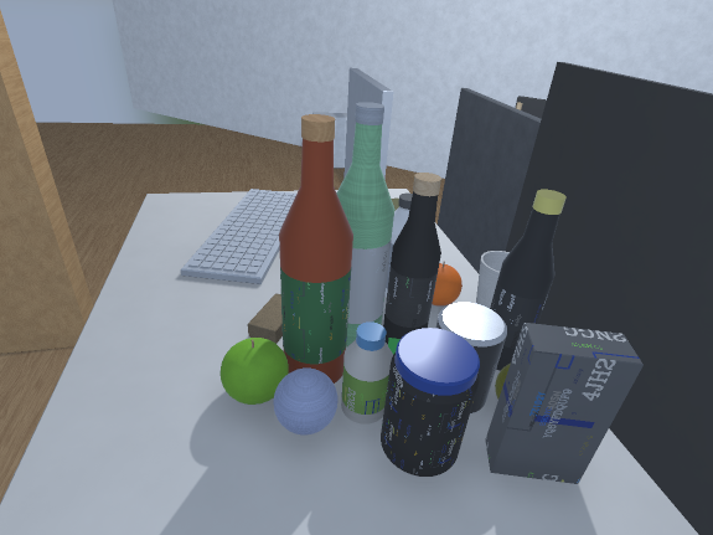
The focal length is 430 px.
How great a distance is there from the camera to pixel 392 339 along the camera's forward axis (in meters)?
0.54

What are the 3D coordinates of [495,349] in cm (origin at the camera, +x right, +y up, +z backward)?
(14.3, -8.4, -44.3)

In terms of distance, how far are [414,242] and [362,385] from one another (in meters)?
0.17

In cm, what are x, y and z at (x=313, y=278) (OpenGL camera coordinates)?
(-4.3, -1.1, -43.2)

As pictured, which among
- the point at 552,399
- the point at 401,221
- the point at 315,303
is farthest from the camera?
the point at 401,221

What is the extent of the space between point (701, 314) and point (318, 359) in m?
0.67

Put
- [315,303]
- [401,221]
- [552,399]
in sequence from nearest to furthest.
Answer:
[552,399]
[315,303]
[401,221]

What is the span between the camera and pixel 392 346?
0.53m

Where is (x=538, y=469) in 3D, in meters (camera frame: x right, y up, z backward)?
(0.178, -0.198, -0.421)

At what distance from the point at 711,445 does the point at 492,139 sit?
4.384 ft

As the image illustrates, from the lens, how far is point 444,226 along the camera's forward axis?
228.1 cm

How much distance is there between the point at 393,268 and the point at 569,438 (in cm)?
25.7

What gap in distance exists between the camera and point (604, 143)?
2.953ft

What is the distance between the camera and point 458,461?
1.447 ft

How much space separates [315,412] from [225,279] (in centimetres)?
34.0

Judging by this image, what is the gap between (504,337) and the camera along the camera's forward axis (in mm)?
447

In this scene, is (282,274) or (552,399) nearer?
(552,399)

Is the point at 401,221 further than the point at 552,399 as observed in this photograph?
Yes

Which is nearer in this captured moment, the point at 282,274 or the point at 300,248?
the point at 300,248

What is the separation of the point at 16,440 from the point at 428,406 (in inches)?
59.83

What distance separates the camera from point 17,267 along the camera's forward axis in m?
1.49

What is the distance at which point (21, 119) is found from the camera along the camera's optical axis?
129.3 centimetres

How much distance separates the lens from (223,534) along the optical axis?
0.37 meters
